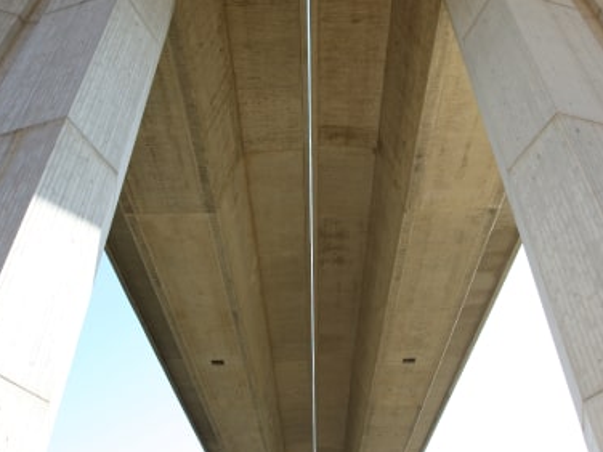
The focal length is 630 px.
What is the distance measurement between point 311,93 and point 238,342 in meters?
5.30

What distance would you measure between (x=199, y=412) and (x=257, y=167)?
7.61 meters

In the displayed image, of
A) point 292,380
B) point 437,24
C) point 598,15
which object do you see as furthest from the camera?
point 292,380

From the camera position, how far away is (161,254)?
32.7 ft

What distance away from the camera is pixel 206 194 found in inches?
348

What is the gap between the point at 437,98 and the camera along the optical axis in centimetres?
735

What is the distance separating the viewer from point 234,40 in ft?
26.2

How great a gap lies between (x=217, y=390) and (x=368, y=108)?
7.52 metres

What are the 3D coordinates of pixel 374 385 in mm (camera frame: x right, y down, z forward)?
(1516, 3270, 13356)

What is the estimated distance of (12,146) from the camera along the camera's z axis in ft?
13.3

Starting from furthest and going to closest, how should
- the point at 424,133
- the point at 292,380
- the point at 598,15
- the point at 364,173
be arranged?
the point at 292,380, the point at 364,173, the point at 424,133, the point at 598,15

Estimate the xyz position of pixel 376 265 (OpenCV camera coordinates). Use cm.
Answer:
(130, 67, 1102)

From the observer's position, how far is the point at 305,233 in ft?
36.0

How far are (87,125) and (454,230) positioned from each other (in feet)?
21.0

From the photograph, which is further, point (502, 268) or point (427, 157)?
point (502, 268)

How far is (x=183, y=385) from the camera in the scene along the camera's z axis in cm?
1379

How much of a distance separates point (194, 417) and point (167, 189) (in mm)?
8155

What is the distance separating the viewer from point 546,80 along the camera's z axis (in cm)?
419

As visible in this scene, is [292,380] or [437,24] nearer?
[437,24]

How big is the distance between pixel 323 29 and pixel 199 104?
1.88m

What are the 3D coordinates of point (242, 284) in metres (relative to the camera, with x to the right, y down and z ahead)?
(-0.99, 0.98, 10.85)

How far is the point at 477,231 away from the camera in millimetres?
9643

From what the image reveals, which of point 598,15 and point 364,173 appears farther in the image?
point 364,173
